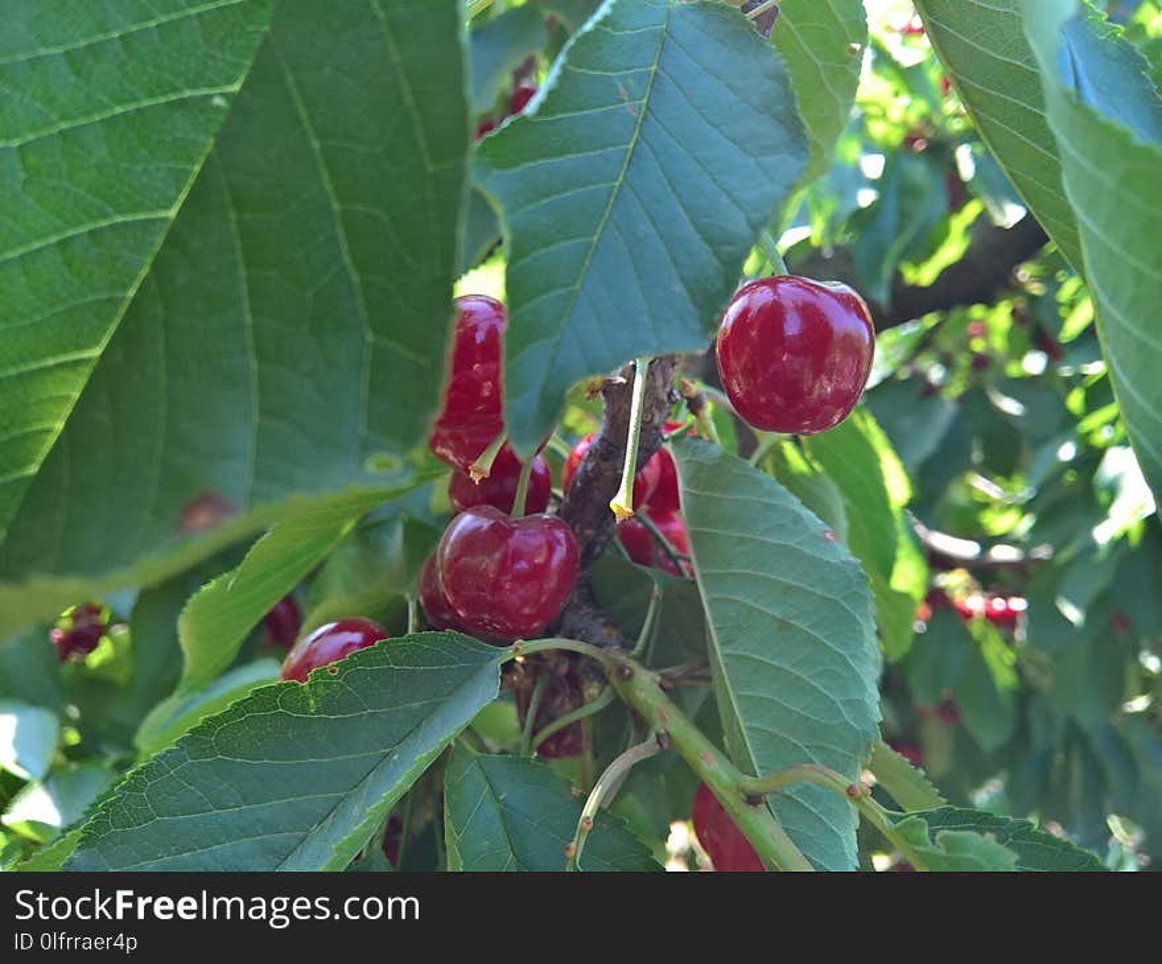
**Question:** Please determine how far apart the cluster of cherries at (976,608) and the ripe red cherry at (472,383) are. Answer in cm. Answer in a sentence.
**Answer:** The 3D distance between the cluster of cherries at (976,608) and the ripe red cherry at (472,383) comes to 65.1 cm.

**Question:** The green cherry stem at (631,444): how wide? Answer in cm. Answer in a sentence.
**Answer:** The green cherry stem at (631,444) measures 0.2 cm across.

**Question:** Work out how long the cluster of cherries at (976,608) is. Answer in cm. Answer in a sentence.
**Answer:** The longest side of the cluster of cherries at (976,608) is approximately 5.3 cm.

**Question:** Which of the cluster of cherries at (976,608) or the ripe red cherry at (472,383) is the shorter distance from the camera? Answer in a sentence.
**Answer:** In this photo, of the cluster of cherries at (976,608) and the ripe red cherry at (472,383), the one closer to the camera is the ripe red cherry.

**Question:** What is the longest measurement of the ripe red cherry at (472,383)? Answer in cm. Answer in a sentence.
**Answer:** Measured along its longest side, the ripe red cherry at (472,383) is about 2.7 cm.

